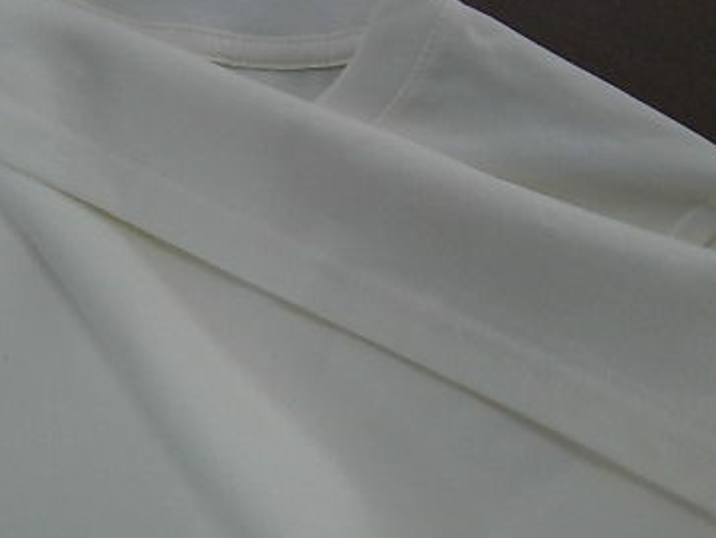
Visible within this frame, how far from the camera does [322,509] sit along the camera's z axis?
0.288m

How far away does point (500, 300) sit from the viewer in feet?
0.927

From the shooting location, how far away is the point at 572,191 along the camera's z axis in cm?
28.4

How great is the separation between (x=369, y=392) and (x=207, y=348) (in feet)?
0.177

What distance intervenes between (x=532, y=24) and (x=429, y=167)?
6.0 cm

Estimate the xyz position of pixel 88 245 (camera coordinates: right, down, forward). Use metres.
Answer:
(-0.091, -0.008, 0.303)

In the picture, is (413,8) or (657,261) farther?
(413,8)

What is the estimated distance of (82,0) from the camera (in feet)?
1.026

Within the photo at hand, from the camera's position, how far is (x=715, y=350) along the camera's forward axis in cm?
27.1

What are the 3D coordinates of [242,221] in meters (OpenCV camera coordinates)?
(-0.037, -0.015, 0.296)

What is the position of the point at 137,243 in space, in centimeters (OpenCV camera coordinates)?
(-7.4, -0.9, 30.3)

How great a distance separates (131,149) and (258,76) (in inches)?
1.94

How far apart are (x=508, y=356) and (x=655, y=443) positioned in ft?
0.155

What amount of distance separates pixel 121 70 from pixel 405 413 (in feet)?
0.480

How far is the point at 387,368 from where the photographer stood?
0.967 ft

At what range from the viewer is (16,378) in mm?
305

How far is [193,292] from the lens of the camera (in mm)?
301

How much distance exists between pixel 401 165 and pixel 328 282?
0.044 metres

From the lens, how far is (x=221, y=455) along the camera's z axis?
28.9 cm

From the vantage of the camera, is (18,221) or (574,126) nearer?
(574,126)
